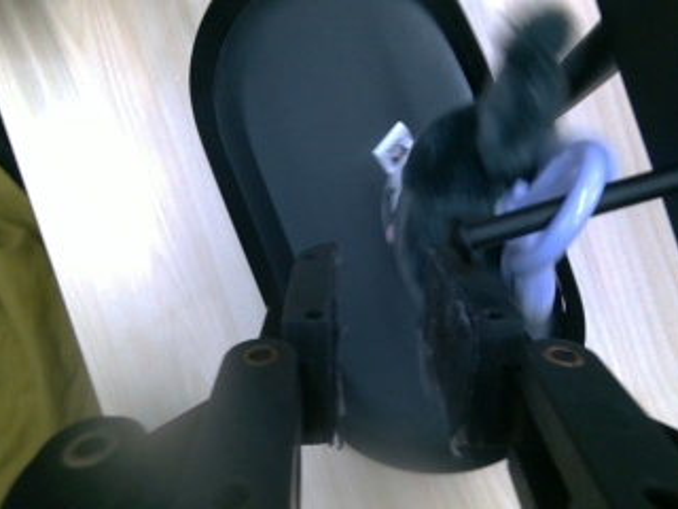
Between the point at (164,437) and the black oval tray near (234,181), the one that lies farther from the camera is the black oval tray near (234,181).
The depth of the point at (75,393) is 36.2 cm.
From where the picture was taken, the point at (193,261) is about 28.7 cm away.
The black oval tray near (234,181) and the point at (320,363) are 21.7 cm apart.
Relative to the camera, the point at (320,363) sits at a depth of 8.0 cm.
